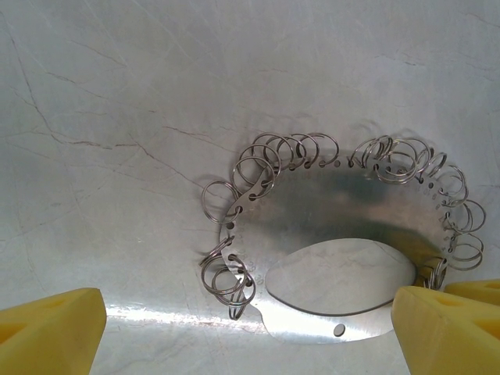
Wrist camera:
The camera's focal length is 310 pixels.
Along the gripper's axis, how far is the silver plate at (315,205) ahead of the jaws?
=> ~9.1 cm
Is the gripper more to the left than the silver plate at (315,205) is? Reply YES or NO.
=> YES
